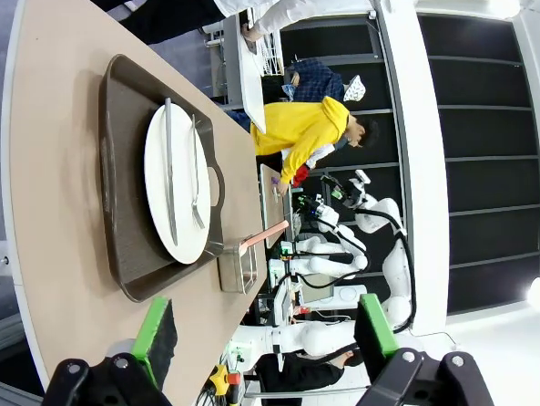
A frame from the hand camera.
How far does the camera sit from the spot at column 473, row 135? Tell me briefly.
415 cm, roughly.

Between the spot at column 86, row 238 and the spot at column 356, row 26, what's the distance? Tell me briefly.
Roughly 547 cm.

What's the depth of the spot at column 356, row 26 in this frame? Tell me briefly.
Close to 469 cm.

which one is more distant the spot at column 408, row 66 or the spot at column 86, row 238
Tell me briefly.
The spot at column 408, row 66 is the more distant one.

